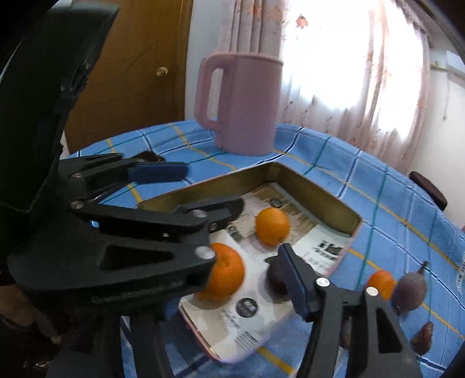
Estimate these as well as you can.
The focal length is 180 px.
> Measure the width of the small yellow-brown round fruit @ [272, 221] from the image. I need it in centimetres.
roughly 3.5 cm
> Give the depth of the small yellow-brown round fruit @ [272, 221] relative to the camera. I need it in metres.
roughly 0.172 m
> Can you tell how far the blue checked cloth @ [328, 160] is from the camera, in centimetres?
roughly 33.6 cm
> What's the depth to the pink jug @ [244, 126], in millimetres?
roughly 332 mm
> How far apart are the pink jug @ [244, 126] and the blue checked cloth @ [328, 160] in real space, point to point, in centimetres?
roughly 19.1 cm
